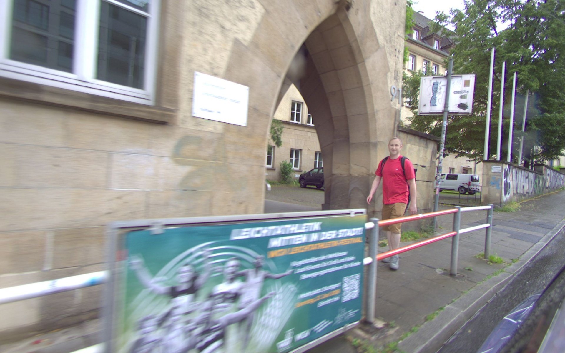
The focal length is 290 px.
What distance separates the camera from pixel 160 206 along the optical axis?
9.26ft

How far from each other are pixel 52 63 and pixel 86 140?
0.68m

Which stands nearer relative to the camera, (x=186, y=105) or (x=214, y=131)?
(x=186, y=105)

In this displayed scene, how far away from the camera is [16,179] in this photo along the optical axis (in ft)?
7.03

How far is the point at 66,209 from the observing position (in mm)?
2341

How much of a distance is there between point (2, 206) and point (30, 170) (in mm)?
295

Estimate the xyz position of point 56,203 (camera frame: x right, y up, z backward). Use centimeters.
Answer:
(-175, -23, -230)

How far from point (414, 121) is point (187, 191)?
19.0 meters

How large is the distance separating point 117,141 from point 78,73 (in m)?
0.67

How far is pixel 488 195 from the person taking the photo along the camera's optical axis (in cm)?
1143

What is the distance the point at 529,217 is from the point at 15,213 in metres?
12.3

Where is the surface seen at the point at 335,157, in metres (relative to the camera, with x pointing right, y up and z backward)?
(1.18, 0.31, -6.09)

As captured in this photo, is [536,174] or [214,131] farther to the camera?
[536,174]

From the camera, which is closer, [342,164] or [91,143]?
[91,143]

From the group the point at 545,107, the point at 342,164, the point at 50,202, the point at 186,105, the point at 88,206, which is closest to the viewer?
the point at 50,202

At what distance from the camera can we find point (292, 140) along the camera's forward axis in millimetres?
24264

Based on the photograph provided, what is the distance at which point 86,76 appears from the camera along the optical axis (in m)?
2.62

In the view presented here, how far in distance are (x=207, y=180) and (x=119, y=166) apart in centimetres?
88

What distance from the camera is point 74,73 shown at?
256 centimetres

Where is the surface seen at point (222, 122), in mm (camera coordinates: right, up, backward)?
(-626, 542, -3248)

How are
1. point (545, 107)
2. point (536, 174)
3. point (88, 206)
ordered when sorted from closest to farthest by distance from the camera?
point (88, 206) → point (536, 174) → point (545, 107)

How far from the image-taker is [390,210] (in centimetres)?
426

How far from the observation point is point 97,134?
97.1 inches
